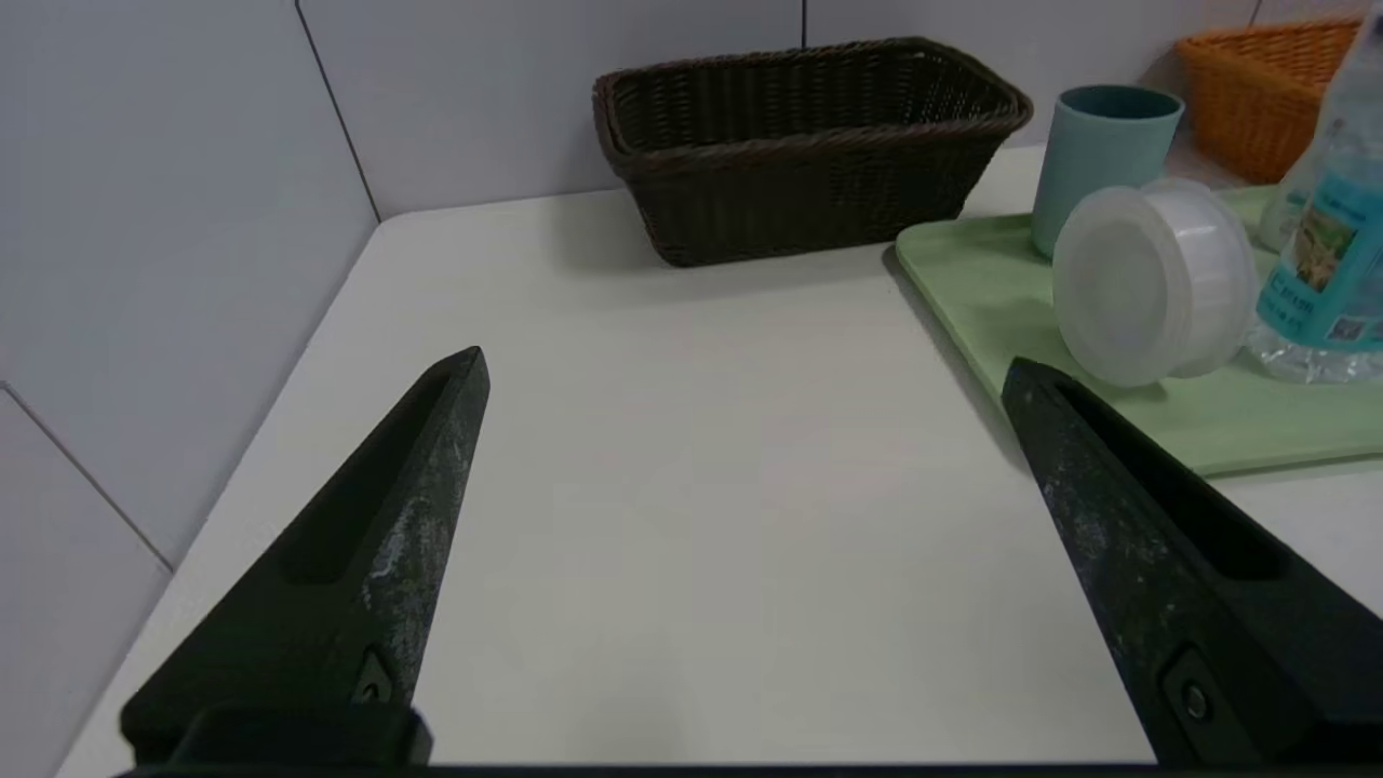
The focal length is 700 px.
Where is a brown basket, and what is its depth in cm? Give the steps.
Pixel: (790, 152)
Edges: (617, 172), (1027, 120)
Size in the image = sqrt((1027 - 617)**2 + (172 - 120)**2) = 413 px
Physical size ~ 26.9 cm
Depth = focal length * physical size / size in the image = 700 * 26.9 / 413 = 45.6 cm
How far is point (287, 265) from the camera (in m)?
0.48
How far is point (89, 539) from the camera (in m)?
0.29
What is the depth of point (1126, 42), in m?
0.61
